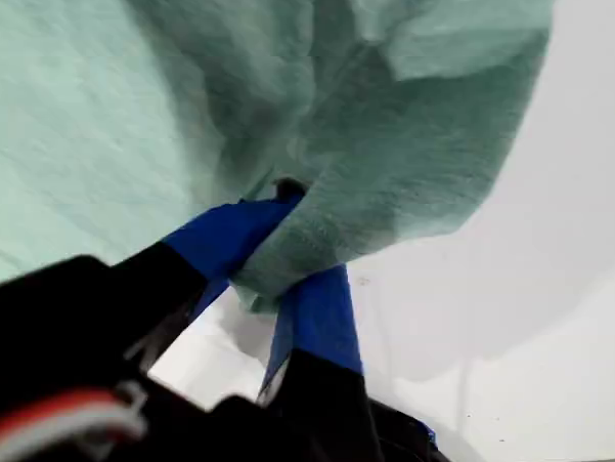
<question>Between point (384, 349) and point (600, 168), which is further from where the shot was taken?</question>
<answer>point (384, 349)</answer>
<question>Point (563, 225) vs point (455, 325), which is nearer the lens?</question>
<answer>point (563, 225)</answer>
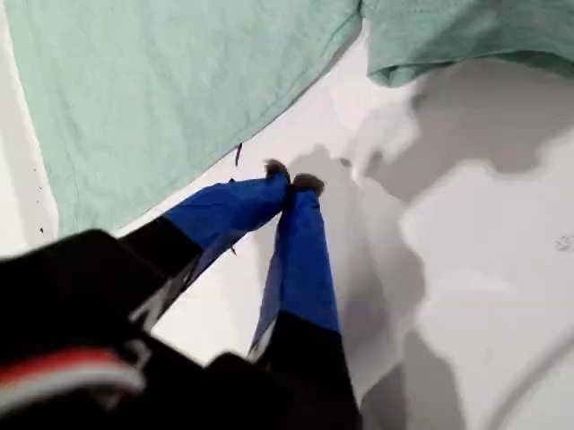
<question>Between point (495, 166) and point (371, 353), which is further from where the shot was taken?</question>
<answer>point (371, 353)</answer>
<question>Point (87, 109) vs point (448, 381), which is nearer the lens?</question>
<answer>point (448, 381)</answer>
